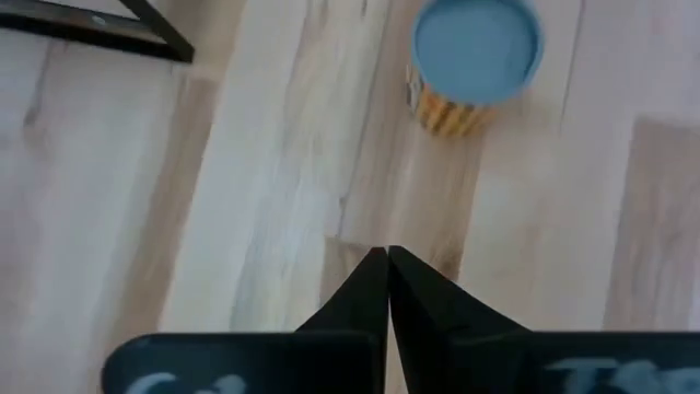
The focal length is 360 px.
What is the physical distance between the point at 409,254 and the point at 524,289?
0.15 m

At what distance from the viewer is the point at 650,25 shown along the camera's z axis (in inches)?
8.77

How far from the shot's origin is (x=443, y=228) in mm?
218

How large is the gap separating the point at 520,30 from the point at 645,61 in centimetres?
11.1

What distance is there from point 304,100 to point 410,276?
0.580 feet

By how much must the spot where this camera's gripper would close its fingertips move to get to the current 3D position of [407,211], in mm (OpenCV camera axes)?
(23, -12, 111)

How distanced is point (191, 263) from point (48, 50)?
184 mm

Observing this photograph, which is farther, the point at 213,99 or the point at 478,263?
the point at 213,99

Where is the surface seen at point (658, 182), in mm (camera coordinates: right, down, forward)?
(185, -11, 213)

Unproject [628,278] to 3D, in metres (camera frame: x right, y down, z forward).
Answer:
(0.163, 0.046, 0.208)

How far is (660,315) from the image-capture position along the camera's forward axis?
0.673 ft

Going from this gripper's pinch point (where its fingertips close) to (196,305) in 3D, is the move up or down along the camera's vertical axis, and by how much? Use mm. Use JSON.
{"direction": "down", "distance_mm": 48}

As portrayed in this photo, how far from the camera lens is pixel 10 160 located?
0.24 metres

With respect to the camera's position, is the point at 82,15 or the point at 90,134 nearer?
the point at 82,15

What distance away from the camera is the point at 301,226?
0.735 ft

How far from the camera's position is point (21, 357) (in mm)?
227

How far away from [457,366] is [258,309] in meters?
0.19

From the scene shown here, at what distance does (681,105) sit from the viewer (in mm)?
217

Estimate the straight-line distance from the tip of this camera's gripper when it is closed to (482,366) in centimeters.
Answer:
6.5

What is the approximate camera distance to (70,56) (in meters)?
0.25

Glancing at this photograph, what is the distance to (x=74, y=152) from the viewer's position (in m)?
0.24

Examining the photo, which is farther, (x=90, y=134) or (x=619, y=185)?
(x=90, y=134)

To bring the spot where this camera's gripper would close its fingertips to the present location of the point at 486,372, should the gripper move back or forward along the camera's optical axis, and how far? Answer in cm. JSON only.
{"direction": "back", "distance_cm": 6.6}

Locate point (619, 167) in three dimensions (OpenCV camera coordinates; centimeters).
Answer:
(16.3, -2.0, 21.5)

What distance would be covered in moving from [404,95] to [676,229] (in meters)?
0.18
